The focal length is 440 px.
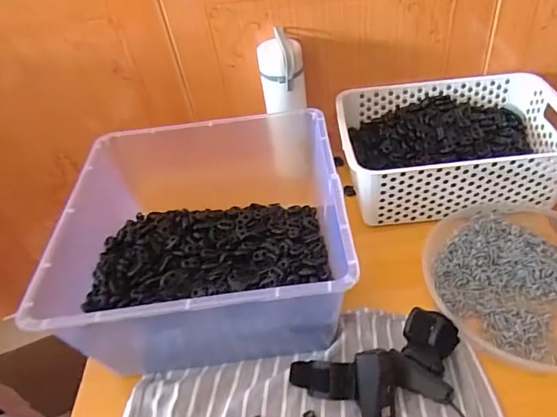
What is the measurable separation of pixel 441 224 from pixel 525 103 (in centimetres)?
27.6

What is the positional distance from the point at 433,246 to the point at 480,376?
16.0 centimetres

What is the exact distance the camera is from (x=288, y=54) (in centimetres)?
57.3

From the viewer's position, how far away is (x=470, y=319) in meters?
0.480

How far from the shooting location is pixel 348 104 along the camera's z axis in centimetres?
68.1

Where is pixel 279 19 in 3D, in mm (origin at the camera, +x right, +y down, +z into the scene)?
(1, -256, 599)

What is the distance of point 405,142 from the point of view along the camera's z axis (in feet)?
2.064

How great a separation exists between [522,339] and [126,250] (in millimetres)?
456

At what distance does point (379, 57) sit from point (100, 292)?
0.498 metres

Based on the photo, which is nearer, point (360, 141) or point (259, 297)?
point (259, 297)

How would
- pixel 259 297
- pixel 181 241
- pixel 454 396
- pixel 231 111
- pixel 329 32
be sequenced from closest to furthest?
pixel 259 297
pixel 454 396
pixel 181 241
pixel 329 32
pixel 231 111

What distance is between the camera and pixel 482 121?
640 millimetres

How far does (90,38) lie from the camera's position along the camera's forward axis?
608 mm

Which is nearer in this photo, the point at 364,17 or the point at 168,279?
the point at 168,279

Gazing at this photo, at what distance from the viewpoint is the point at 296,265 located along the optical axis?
50.5cm

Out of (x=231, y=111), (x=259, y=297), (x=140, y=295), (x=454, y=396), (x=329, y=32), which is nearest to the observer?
(x=259, y=297)

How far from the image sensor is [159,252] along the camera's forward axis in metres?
0.538

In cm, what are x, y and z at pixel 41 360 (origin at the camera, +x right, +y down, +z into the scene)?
(-45.4, 29.3, 88.4)

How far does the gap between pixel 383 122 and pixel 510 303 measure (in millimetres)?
323

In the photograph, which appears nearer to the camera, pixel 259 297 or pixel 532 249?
pixel 259 297

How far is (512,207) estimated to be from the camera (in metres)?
0.585

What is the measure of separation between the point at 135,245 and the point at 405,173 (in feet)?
1.113

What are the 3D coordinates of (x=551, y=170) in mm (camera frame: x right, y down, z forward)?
(340, -47, 528)
